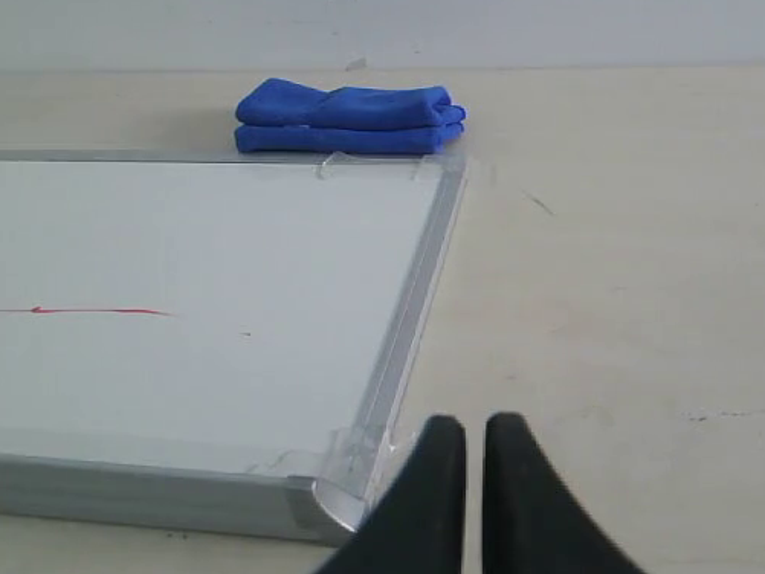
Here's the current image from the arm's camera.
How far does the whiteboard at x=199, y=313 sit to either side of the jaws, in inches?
6.0 in to the left
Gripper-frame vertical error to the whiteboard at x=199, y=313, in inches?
3.9 in down
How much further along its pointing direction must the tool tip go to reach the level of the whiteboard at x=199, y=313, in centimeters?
about 28.5 cm
